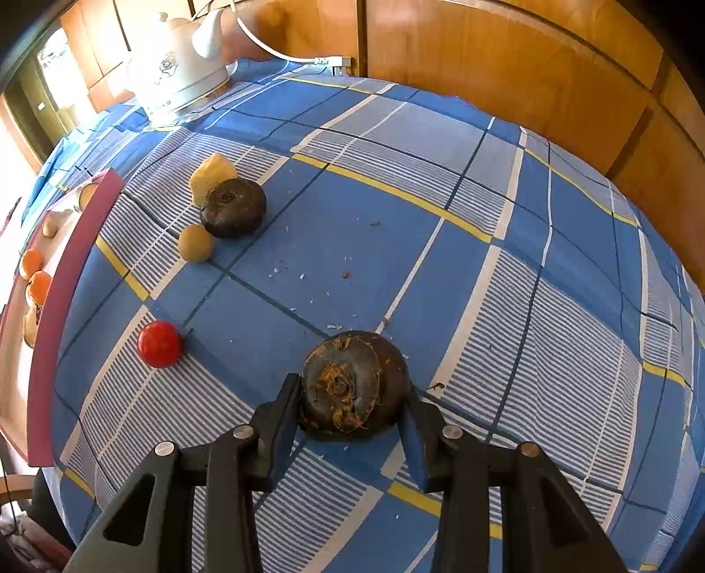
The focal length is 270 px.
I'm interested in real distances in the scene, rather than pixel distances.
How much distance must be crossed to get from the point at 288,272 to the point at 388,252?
5.9 cm

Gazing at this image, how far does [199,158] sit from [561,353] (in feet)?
1.080

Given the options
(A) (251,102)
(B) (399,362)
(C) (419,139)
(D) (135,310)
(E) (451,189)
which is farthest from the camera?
(A) (251,102)

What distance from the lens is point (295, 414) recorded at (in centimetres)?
9.4

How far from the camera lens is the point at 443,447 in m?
0.069

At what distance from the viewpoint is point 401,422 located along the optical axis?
9.4 cm

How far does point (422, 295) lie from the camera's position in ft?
0.470

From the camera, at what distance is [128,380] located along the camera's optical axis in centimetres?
12.2

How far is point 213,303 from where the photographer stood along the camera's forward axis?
0.144 metres

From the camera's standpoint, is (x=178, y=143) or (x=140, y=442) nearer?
(x=140, y=442)

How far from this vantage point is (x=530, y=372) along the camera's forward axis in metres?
0.122

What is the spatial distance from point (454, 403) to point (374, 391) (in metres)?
0.055

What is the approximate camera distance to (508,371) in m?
0.124

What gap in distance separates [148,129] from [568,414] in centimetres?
57.3

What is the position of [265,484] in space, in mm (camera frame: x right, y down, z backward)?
(-23, 49, -61)

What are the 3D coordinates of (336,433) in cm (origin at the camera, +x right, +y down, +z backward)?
(-0.4, 4.6, -9.2)

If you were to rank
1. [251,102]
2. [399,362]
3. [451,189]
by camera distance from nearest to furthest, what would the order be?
[399,362] < [451,189] < [251,102]

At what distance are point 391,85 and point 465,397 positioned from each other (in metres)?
0.352

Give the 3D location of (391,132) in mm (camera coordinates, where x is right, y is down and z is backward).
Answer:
(40, -158, -205)

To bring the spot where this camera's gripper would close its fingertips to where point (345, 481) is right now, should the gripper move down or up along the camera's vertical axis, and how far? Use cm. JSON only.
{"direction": "down", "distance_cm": 4.3}

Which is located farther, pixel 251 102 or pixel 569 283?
pixel 251 102

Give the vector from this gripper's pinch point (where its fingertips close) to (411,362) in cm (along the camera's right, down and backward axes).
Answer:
(3.1, -0.9, 0.0)

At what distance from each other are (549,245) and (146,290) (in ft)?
0.941

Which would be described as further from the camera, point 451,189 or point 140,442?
point 451,189

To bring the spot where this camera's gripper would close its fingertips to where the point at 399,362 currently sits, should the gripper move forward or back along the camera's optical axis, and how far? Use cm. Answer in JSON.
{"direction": "back", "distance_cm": 3.1}

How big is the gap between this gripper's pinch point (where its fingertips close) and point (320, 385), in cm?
3.6

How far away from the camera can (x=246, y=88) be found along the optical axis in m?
0.282
